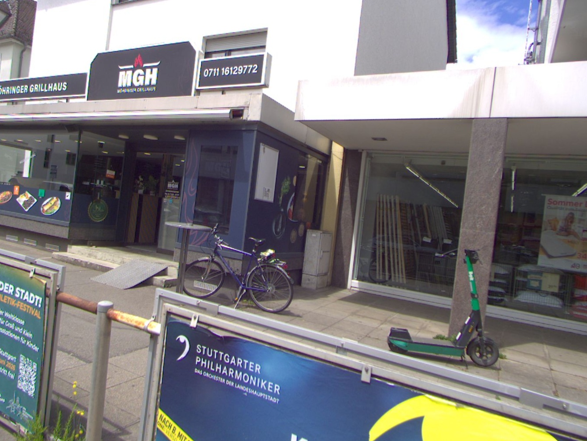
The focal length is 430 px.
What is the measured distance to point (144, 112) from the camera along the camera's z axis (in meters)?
7.72

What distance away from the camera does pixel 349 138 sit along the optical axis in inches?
320

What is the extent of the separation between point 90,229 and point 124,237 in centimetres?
91

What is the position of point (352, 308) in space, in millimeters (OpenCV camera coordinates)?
(958, 1404, 7335)

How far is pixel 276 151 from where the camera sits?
735cm

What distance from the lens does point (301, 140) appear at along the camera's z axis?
811 cm

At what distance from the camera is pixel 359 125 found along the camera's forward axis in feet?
22.9

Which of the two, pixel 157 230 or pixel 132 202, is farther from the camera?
pixel 157 230

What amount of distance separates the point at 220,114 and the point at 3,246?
6.37m

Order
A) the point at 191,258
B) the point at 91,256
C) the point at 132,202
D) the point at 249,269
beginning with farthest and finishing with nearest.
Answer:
the point at 132,202 → the point at 91,256 → the point at 191,258 → the point at 249,269

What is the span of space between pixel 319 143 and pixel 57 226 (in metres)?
5.76

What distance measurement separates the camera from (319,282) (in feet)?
28.7

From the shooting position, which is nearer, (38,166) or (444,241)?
(444,241)

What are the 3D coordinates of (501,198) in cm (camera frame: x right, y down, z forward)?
(258, -26, 576)

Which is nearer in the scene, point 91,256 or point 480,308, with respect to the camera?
point 480,308

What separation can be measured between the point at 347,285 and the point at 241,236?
10.6 feet

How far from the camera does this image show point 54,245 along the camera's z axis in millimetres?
8947

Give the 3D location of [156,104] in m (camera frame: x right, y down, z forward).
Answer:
(-2.47, -2.01, 7.61)

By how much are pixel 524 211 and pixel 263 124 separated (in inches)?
485

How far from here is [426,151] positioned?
8.51m

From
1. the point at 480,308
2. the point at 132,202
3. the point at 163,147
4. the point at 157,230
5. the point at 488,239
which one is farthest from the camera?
the point at 157,230

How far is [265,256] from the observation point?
6.13 metres

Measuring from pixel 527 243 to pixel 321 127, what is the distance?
1130 centimetres
